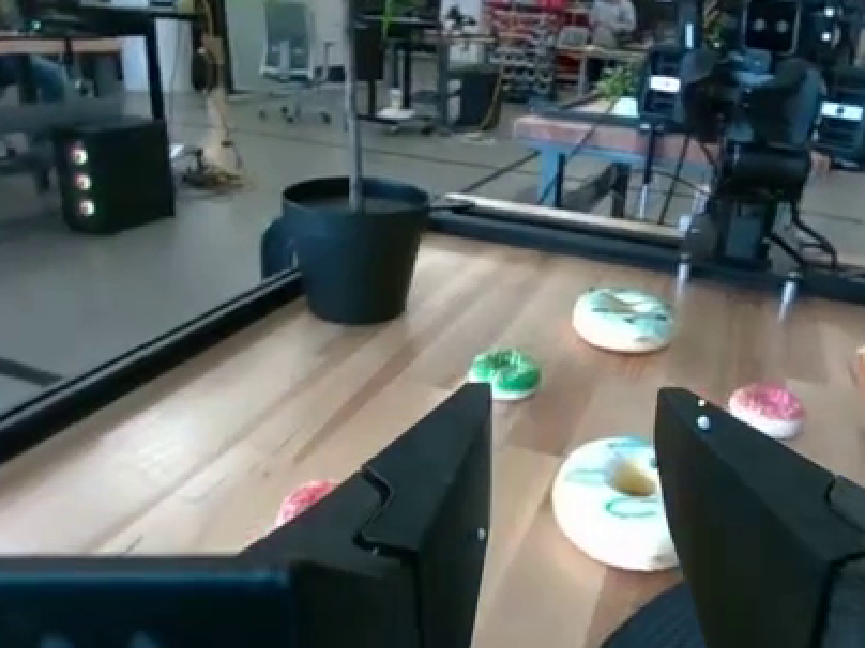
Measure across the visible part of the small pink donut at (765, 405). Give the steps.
Real size: about 4.9 cm
Edge pixels: (737, 390), (802, 426)
Size in the image = sqrt((802 - 737)^2 + (426 - 390)^2) = 74 px
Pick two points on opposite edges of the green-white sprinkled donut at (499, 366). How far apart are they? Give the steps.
Real size: about 4.9 cm
Edge pixels: (477, 355), (534, 393)
Size in the image = sqrt((534 - 477)^2 + (393 - 355)^2) = 69 px
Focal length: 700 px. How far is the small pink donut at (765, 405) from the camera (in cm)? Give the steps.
Depth = focal length * real size / size in the image = 700 * 4.9 / 74 = 46.4 cm
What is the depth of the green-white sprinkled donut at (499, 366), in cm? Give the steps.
Depth = focal length * real size / size in the image = 700 * 4.9 / 69 = 49.7 cm
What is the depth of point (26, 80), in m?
3.669
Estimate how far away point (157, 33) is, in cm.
419.3
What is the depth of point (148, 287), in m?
2.791
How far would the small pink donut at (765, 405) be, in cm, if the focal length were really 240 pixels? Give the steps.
Depth = focal length * real size / size in the image = 240 * 4.9 / 74 = 15.9 cm
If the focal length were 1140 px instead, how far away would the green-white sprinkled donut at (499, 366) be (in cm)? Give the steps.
Depth = focal length * real size / size in the image = 1140 * 4.9 / 69 = 81.0 cm
